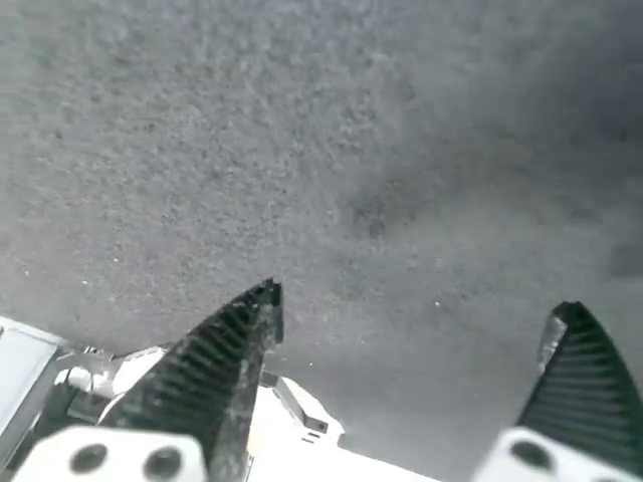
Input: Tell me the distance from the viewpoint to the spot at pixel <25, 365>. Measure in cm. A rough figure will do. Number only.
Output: 27
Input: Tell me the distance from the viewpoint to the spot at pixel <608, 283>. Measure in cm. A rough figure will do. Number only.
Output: 12
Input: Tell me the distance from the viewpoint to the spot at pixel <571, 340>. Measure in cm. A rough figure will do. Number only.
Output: 10
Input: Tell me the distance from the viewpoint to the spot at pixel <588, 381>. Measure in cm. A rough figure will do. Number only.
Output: 9
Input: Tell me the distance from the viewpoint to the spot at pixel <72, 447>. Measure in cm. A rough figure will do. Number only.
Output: 7
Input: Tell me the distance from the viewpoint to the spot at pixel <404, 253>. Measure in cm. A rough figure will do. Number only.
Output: 13
